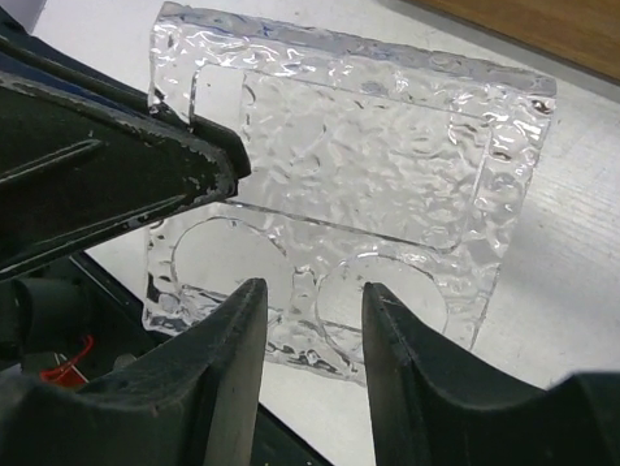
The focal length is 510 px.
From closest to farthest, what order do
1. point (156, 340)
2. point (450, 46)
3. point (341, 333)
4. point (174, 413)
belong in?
point (174, 413), point (341, 333), point (450, 46), point (156, 340)

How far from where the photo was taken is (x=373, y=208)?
0.474 ft

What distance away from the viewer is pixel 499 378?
78mm

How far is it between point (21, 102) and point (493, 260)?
13.3 cm

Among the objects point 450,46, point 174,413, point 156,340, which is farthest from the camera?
point 156,340

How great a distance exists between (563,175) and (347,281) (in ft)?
0.700

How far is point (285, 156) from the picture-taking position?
0.471 ft

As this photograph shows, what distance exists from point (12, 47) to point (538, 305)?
29.0cm

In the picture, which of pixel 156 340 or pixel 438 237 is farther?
pixel 156 340

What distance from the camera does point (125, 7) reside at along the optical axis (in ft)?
1.589

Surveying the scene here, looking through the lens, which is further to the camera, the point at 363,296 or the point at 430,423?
the point at 363,296

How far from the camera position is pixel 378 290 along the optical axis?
0.441 ft

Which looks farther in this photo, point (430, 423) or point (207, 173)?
point (207, 173)

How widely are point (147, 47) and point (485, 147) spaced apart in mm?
414

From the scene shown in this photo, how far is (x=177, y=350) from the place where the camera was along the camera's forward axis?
9.3cm

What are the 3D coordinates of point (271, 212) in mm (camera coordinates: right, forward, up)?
(-11, 151, 6)

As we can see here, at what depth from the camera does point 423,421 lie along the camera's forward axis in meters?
0.066

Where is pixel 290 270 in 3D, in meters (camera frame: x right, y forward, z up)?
(-0.006, 0.157, -0.011)

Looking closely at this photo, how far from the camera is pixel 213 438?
77 millimetres

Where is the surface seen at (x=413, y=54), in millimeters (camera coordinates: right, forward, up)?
(27, 132, 47)

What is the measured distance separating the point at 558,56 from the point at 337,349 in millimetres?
233

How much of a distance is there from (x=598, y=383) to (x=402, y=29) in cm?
36.4

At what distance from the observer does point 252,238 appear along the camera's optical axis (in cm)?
15.5
